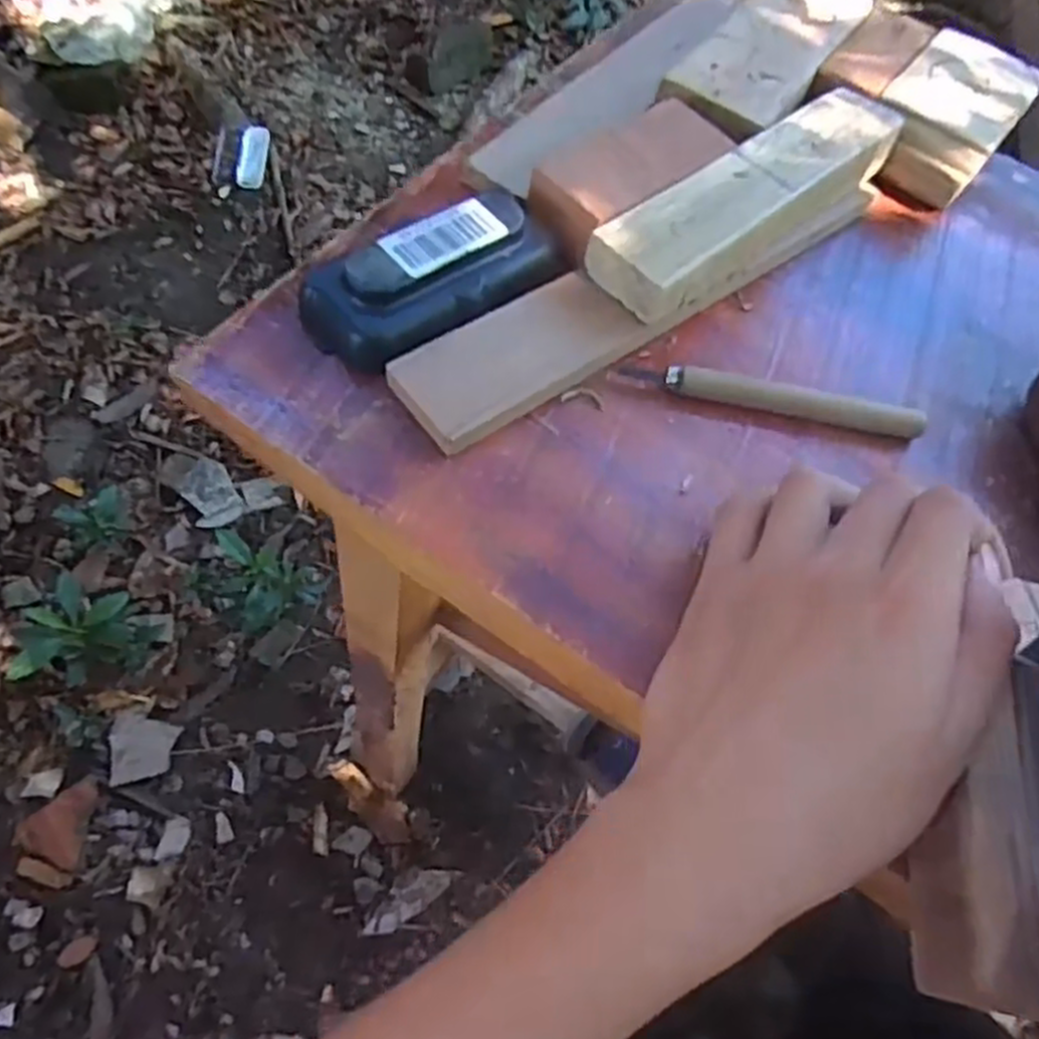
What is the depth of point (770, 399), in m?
0.319
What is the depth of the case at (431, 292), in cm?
32.4
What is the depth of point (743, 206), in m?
0.343
